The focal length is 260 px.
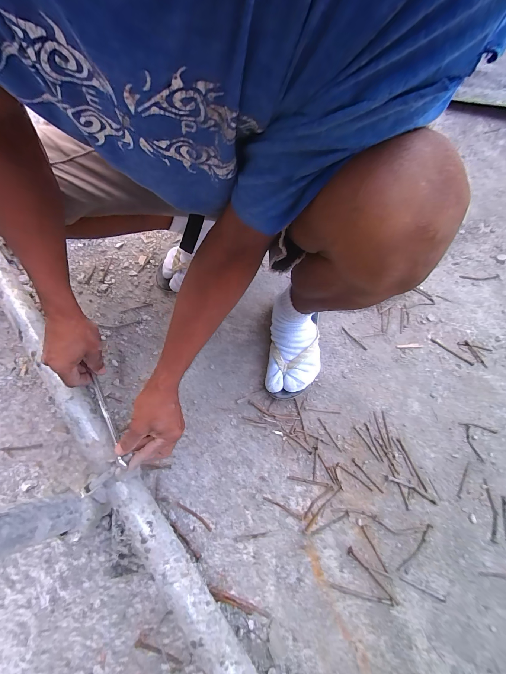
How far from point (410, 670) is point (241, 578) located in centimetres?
27.4

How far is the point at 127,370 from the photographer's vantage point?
562mm

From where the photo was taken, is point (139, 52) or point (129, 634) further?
point (129, 634)

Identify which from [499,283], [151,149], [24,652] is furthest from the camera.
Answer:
[499,283]

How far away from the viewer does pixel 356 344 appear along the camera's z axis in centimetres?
60.4

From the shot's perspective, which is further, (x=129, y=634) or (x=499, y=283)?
(x=499, y=283)

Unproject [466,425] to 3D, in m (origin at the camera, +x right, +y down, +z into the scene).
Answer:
(0.442, 0.184, 0.546)

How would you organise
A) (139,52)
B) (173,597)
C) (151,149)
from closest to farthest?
(139,52) → (151,149) → (173,597)

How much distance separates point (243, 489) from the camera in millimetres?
476

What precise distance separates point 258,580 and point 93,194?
0.66 meters

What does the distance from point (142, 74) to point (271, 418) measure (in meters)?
0.50

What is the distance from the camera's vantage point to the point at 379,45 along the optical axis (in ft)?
0.41

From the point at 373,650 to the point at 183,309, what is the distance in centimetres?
57.6

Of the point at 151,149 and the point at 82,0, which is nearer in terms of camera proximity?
the point at 82,0

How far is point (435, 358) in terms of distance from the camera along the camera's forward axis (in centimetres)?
60.1

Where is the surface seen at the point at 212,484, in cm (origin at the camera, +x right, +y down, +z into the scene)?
(-7.4, 26.8, 47.9)

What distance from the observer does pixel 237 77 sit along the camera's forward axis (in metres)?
0.15

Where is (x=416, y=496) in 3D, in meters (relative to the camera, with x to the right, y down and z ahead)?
(0.302, 0.295, 0.486)

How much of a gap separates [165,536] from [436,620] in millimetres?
447

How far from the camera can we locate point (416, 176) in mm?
160

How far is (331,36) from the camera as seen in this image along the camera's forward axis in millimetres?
127

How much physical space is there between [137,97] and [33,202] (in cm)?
24.3

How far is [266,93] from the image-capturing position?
0.16 m
